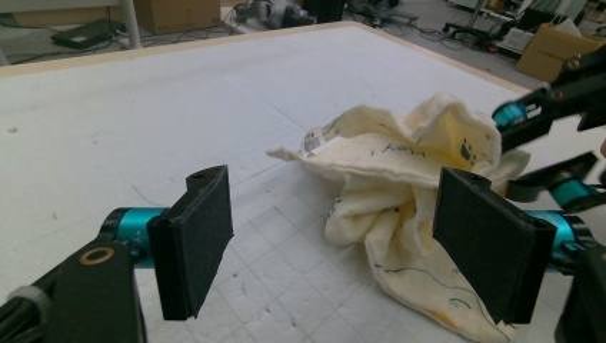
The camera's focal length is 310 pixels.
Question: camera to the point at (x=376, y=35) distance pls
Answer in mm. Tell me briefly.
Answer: In camera coordinates, the point at (x=376, y=35) has a depth of 552 mm.

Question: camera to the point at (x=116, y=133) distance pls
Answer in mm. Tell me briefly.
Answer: In camera coordinates, the point at (x=116, y=133) has a depth of 240 mm.

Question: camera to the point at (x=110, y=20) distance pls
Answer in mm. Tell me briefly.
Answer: In camera coordinates, the point at (x=110, y=20) has a depth of 1922 mm.

